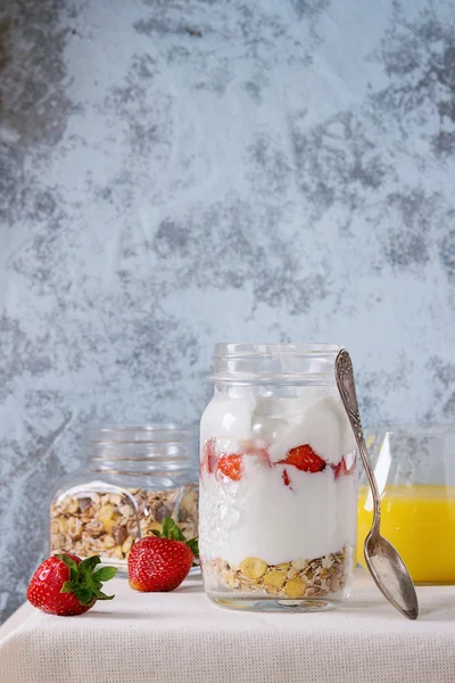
Kindly provide the distance between the layered dessert jar @ (276, 480) and the metal spoon @ (375, 542). Measure in meters. Answer: 0.066 m
Estimate how far from the lens the red strawberry slice @ (305, 459) is. Measure in meters. Answer: 0.694 m
Need to know if point (149, 517) is further from the camera than the whole strawberry @ (68, 584). (Y/N) Answer: Y
Tell me how far it is between the whole strawberry @ (68, 584) and the red strawberry slice @ (305, 459). Measure in meters. Answer: 0.130 m
Between point (89, 92) and the metal spoon, which is further from where the shot was taken? Answer: Point (89, 92)
